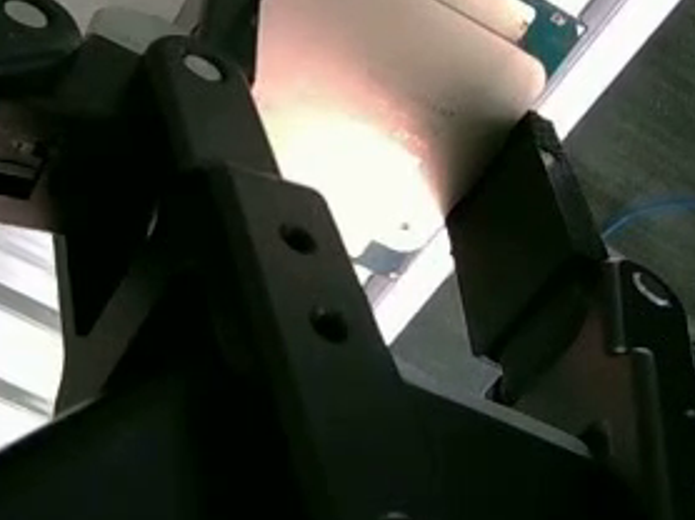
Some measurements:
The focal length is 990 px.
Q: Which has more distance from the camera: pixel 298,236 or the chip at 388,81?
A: The chip at 388,81.
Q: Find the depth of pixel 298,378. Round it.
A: Approximately 7cm.
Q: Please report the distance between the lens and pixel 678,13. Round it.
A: Maybe 120cm.
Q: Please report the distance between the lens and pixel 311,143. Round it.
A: Estimated at 15cm.
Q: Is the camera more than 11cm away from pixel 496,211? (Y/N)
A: Y
